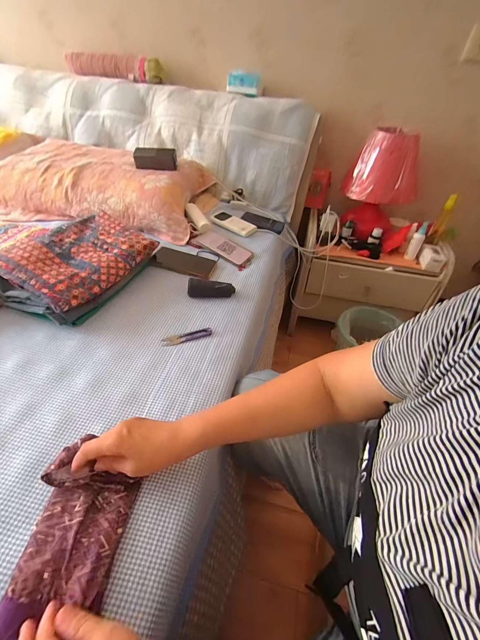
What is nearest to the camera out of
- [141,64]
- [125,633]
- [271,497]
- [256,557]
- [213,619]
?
[125,633]

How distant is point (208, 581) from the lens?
0.477 metres

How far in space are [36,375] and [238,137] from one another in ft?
3.111

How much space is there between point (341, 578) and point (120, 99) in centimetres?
146.9

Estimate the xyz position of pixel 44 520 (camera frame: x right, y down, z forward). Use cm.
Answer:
(-22.7, 23.4, 33.7)

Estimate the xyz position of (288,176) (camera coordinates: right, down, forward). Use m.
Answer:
(0.174, -0.509, 1.028)

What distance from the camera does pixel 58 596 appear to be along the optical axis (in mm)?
296

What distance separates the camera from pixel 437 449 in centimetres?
23.9

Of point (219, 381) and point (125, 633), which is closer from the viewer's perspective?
point (125, 633)

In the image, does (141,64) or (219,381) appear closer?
(219,381)

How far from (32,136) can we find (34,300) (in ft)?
3.100

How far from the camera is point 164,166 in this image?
35.71 inches

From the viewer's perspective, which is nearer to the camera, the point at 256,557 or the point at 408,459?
the point at 408,459

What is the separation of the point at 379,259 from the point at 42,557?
3.664 ft

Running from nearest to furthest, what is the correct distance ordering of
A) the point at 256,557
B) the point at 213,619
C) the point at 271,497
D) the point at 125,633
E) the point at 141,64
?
1. the point at 125,633
2. the point at 213,619
3. the point at 256,557
4. the point at 271,497
5. the point at 141,64

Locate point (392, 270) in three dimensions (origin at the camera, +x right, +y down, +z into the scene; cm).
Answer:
(54.0, -17.6, 102.7)

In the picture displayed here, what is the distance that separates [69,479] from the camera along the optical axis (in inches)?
14.48

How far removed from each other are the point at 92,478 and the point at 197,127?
109.1 cm

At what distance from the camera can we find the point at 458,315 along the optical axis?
26.5cm

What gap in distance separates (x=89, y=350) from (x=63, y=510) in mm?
270

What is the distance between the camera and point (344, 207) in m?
1.327

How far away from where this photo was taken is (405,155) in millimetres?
911

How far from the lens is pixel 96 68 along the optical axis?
1140 millimetres
